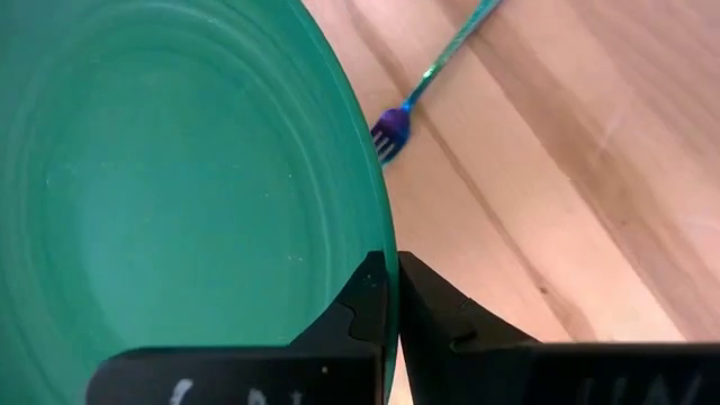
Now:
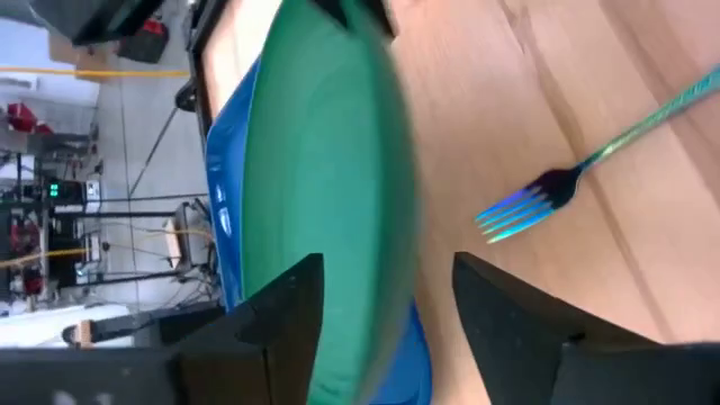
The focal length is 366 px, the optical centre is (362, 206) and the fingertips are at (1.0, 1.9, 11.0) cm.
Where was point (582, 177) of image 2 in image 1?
[412, 113]
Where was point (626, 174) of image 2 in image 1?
[445, 100]
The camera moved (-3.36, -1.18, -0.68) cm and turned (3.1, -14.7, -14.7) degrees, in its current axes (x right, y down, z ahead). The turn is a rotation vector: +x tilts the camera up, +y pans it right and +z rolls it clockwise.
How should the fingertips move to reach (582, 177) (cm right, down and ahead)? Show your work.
Same point in image 1: (412, 113)
Lens distortion: small
Corrected for the turn = (412, 113) rotated by (-3.1, 14.7, 14.7) degrees = (533, 156)
Shift in x = 533 − 582 = -49 px
Pixels from centre = 533 − 362 = 171 px
Depth = (focal length × move right − pixels from centre × move ahead) / shift = (366 × (-3.36) − 171 × (-0.68)) / (-49) = (-1229.76 − (-116.28)) / (-49) = -1113.48 / (-49) = 22.7 cm
Right of the camera ≈ 13.8 cm
Down from the camera ≈ -1.8 cm
Offset = (right, down, depth) − fingertips = (13.8, -1.8, 22.7) − (1.0, 1.9, 11.0) = (12.8, -3.7, 11.7) cm
Is that point where the fingertips would close? no
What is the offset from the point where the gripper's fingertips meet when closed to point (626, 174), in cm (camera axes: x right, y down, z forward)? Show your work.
Same point in image 1: (445, 100)
Lens distortion: small
Corrected for the turn = (445, 100) rotated by (-3.1, 14.7, 14.7) degrees = (575, 150)
Shift in x = 575 − 626 = -51 px
Pixels from centre = 575 − 362 = 213 px
Depth = (focal length × move right − pixels from centre × move ahead) / shift = (366 × (-3.36) − 213 × (-0.68)) / (-51) = (-1229.76 − (-144.84)) / (-51) = -1084.92 / (-51) = 21.3 cm
Right of the camera ≈ 15.6 cm
Down from the camera ≈ -1.9 cm
Offset = (right, down, depth) − fingertips = (15.6, -1.9, 21.3) − (1.0, 1.9, 11.0) = (14.6, -3.8, 10.3) cm
Is that point where the fingertips would close? no
